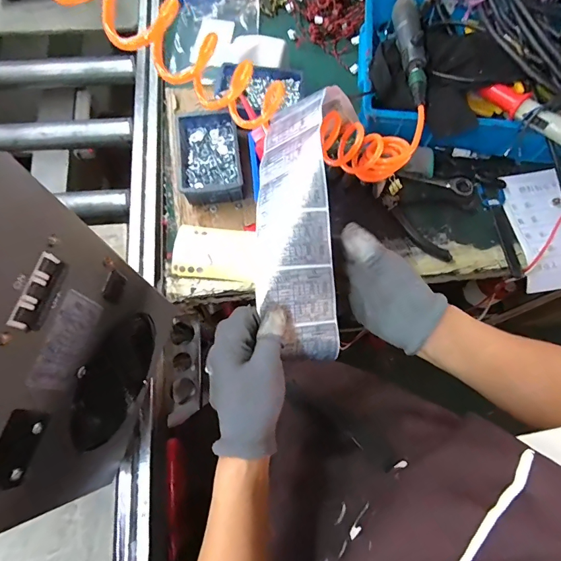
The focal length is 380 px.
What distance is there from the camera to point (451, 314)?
34.2 centimetres

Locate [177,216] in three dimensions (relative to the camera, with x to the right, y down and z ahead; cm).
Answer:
(-16.1, -10.1, 61.1)

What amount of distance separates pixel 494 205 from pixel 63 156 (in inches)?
37.70

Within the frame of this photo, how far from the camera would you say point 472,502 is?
196mm

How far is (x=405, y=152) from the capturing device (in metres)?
0.526

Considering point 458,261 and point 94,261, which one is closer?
point 94,261

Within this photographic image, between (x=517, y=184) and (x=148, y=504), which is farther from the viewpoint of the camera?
(x=517, y=184)

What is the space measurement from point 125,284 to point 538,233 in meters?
0.615

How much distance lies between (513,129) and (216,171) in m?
0.466

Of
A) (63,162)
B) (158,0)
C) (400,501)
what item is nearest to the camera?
(400,501)

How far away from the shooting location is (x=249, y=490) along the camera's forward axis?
284 millimetres

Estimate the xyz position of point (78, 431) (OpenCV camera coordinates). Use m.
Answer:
(-0.189, 0.142, 0.366)

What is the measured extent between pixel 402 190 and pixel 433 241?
0.098 m

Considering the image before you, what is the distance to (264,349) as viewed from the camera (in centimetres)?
31.6

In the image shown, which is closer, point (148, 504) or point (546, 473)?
point (546, 473)

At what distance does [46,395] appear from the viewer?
0.303 meters

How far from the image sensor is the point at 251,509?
282 mm

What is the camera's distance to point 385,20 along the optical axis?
68.6 centimetres

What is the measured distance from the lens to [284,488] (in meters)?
0.418

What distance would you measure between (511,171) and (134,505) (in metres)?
0.771

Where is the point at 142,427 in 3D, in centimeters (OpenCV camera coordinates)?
(-18.7, 20.1, 52.8)

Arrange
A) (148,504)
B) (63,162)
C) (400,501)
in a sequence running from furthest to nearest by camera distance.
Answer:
(63,162) > (148,504) > (400,501)

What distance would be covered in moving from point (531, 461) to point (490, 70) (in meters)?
0.640
